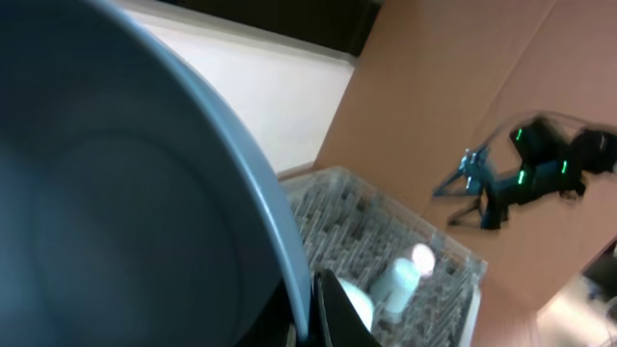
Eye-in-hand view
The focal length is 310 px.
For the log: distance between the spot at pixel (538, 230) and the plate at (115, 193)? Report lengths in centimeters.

101.4 centimeters

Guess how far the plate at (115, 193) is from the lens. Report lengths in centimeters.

13.2 centimeters

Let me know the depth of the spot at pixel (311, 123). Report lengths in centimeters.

98.9 centimeters

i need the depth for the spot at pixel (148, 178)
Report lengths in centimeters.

12.6 centimeters

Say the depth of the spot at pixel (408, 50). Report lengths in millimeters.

910 millimeters

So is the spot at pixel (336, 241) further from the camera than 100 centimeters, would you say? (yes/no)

No

